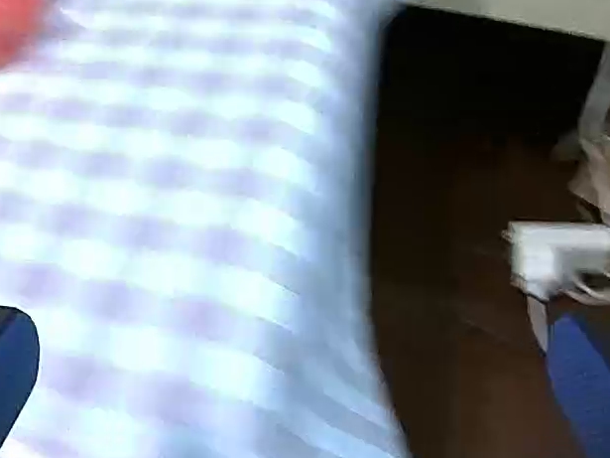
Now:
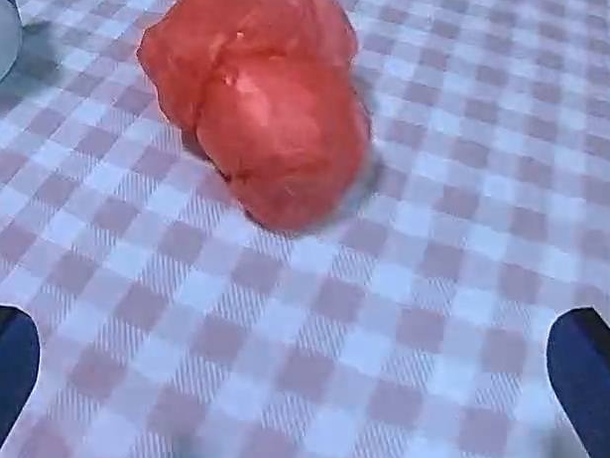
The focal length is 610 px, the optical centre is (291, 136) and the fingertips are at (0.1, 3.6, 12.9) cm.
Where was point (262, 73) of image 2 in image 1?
out of view
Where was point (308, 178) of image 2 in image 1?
out of view
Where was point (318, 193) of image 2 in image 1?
[3, 38]
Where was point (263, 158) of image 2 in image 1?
out of view
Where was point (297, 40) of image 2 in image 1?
out of view
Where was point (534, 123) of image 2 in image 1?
out of view
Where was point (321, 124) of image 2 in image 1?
out of view
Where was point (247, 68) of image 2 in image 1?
out of view
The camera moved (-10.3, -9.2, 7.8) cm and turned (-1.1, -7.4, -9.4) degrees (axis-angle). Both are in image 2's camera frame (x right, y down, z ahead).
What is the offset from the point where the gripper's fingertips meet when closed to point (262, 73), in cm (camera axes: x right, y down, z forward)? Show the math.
Match in image 1: out of view, so can't triangulate
Depth by eye ~ 20.7 cm
Right of the camera = (x - centre x) * depth / focal length = (262 - 291) * 20.7 / 610 = -1.0 cm
Down from the camera = (y - centre y) * depth / focal length = (73 - 136) * 20.7 / 610 = -2.1 cm
From the fingertips = (right, down, depth) - fingertips = (-1.0, -2.1, 20.7) - (0.1, 3.6, 12.9) = (-1.1, -5.7, 7.8) cm
If I closed now, would that point be between the fingertips? no
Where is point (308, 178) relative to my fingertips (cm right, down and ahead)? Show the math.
Match in image 1: out of view, so can't triangulate
Depth by eye ~ 20.1 cm
Right of the camera = (x - centre x) * depth / focal length = (308 - 291) * 20.1 / 610 = 0.6 cm
Down from the camera = (y - centre y) * depth / focal length = (178 - 136) * 20.1 / 610 = 1.4 cm
From the fingertips = (right, down, depth) - fingertips = (0.6, 1.4, 20.1) - (0.1, 3.6, 12.9) = (0.5, -2.2, 7.2) cm
If I closed now, would that point be between the fingertips? no
